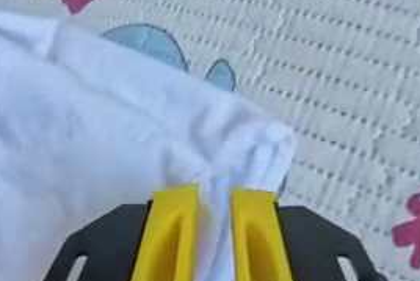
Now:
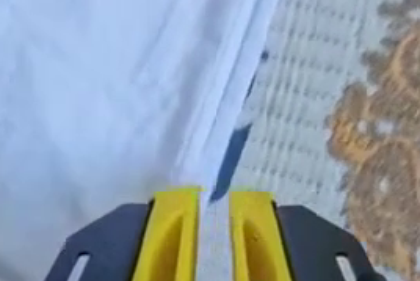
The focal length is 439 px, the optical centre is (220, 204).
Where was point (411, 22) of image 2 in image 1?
out of view
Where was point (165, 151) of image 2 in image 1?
out of view
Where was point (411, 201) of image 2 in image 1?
out of view
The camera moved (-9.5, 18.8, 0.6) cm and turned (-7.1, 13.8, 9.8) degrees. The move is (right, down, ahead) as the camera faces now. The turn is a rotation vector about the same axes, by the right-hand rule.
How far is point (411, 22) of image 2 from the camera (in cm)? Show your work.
In image 1: out of view, so can't triangulate
Estimated depth ≈ 19.4 cm
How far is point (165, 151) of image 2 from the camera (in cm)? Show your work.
In image 1: out of view, so can't triangulate
Estimated depth ≈ 22.2 cm
